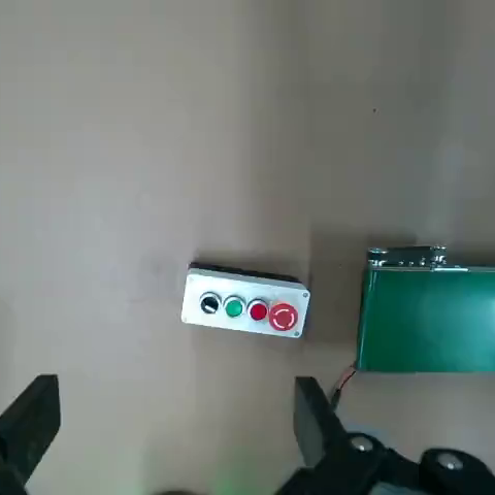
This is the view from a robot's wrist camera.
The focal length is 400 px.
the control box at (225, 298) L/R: Right.
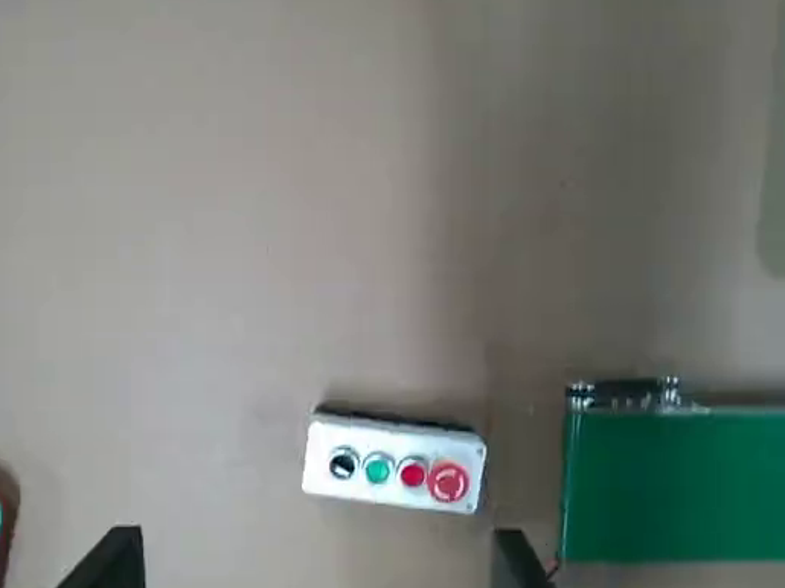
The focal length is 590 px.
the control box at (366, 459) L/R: Right.
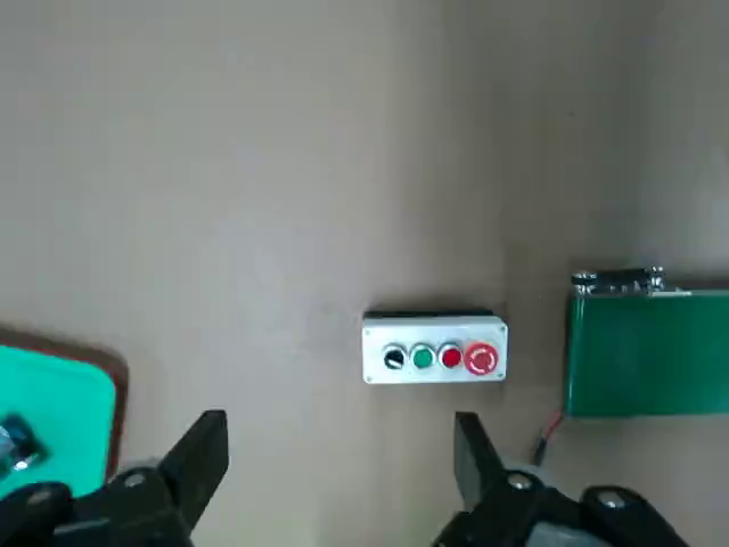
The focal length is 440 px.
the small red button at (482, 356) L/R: Right.
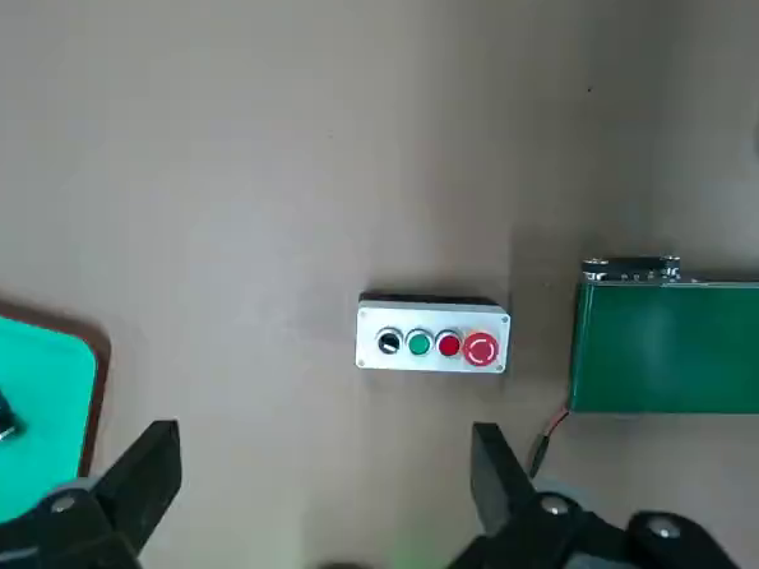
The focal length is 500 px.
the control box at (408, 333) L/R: Right.
